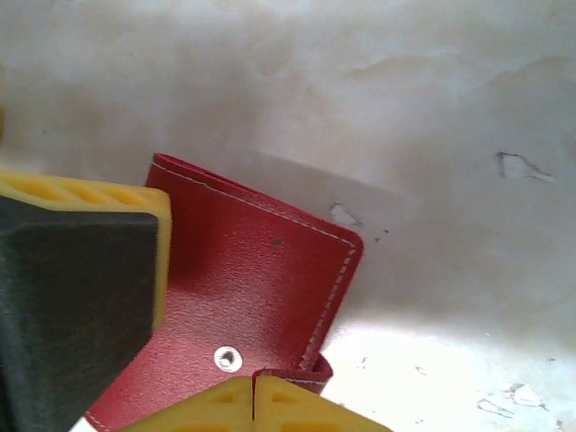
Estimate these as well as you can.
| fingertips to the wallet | 0.05m |
